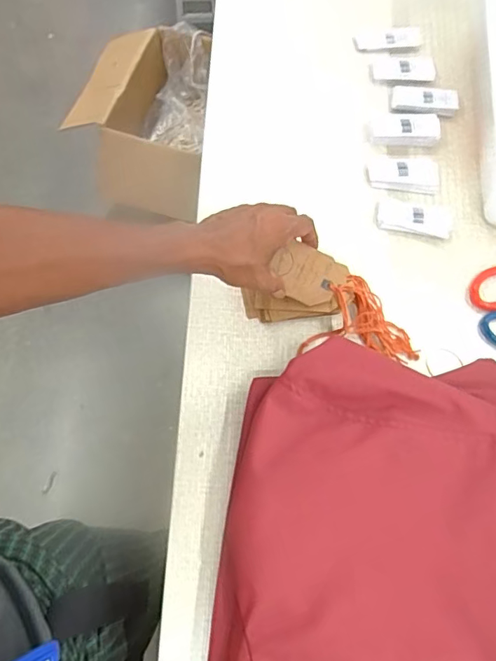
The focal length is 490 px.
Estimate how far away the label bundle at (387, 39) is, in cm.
69.5
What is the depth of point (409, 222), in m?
0.590
